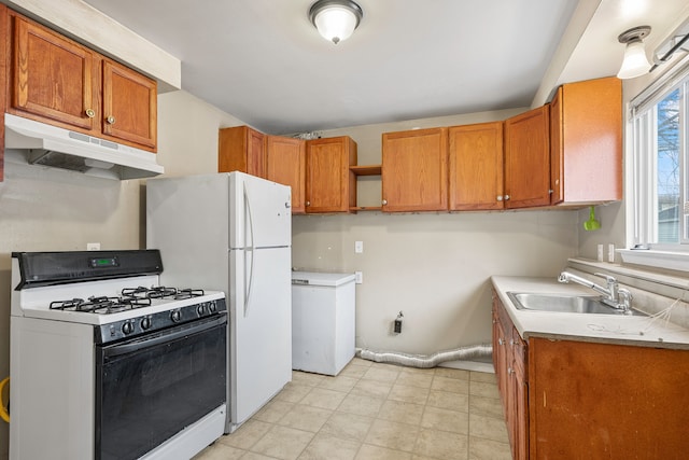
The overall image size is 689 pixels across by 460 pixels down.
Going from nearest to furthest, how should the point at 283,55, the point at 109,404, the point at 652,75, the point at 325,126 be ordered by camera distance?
the point at 109,404 → the point at 652,75 → the point at 283,55 → the point at 325,126

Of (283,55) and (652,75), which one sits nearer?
(652,75)

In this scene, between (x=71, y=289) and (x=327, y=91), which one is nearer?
(x=71, y=289)

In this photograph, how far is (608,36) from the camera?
1.71 meters

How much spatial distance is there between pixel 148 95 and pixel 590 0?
241cm

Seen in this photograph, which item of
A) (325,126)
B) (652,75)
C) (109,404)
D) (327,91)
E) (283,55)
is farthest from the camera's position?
(325,126)

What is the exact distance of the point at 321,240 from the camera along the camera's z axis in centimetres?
383

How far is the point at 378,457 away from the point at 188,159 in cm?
254

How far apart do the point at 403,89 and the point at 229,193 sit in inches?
63.8

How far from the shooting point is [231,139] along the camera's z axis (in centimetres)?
324

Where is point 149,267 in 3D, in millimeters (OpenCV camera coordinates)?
(-1252, 241, 2258)

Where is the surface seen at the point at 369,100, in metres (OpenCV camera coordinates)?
(0.22, -1.12, 3.06)

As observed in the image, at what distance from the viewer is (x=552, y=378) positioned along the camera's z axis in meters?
1.35

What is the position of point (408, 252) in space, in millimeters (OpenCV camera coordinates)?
(640, 226, 3520)

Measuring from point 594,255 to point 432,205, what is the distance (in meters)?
1.26

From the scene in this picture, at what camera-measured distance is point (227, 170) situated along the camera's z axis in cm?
327

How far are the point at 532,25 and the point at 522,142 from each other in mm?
967

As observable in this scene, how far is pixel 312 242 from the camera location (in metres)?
3.86

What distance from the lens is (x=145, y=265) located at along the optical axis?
224cm

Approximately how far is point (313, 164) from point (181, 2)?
1.86 m

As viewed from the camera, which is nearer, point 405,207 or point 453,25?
point 453,25

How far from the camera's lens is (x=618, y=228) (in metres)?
2.22

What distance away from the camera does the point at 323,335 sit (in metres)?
3.13
